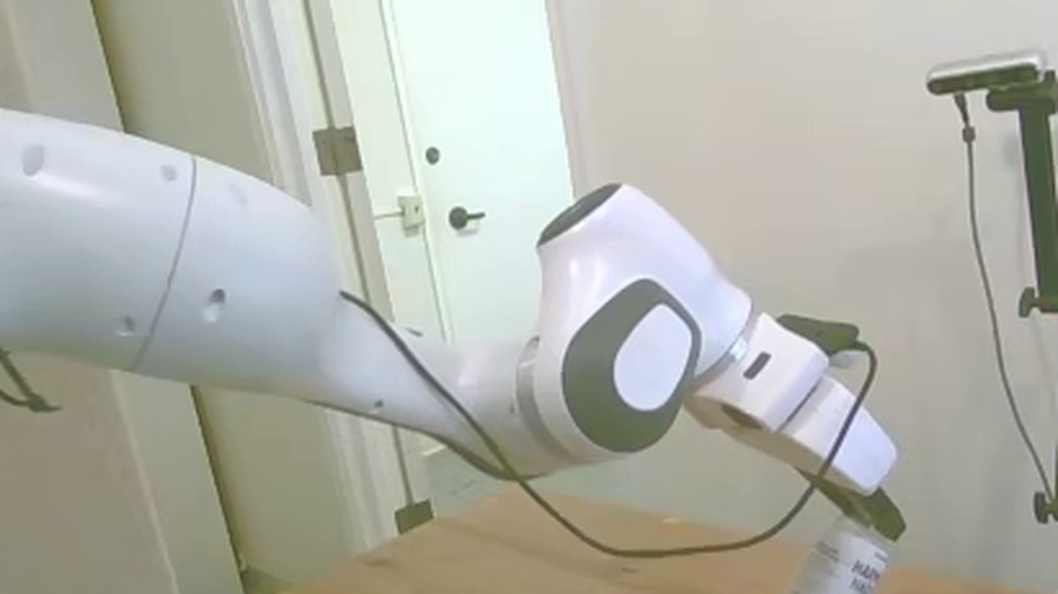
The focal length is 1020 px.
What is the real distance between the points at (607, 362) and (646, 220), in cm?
11.0
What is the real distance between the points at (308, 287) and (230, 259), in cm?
3.9
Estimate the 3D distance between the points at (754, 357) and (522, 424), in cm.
15.8
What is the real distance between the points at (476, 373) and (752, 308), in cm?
18.9
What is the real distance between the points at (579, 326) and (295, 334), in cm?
16.9
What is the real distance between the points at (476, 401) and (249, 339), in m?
0.204
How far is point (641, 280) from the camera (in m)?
0.622
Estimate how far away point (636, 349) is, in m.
0.596
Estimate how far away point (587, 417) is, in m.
0.586
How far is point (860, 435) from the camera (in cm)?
65.1
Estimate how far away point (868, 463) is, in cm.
65.5
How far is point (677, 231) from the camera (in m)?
0.661
